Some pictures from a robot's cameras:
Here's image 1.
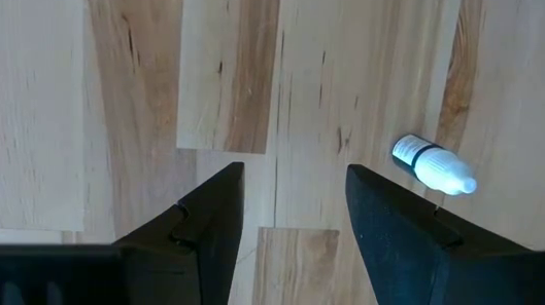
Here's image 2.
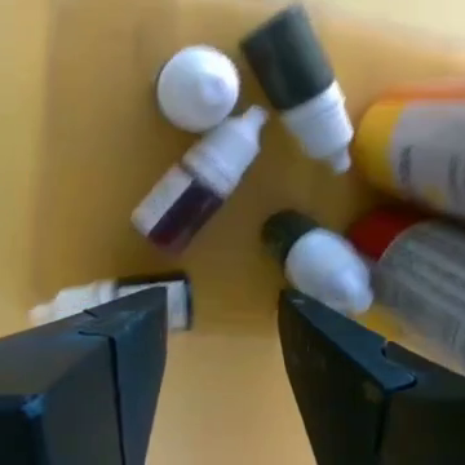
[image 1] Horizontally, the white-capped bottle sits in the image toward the right.
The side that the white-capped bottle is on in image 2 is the right.
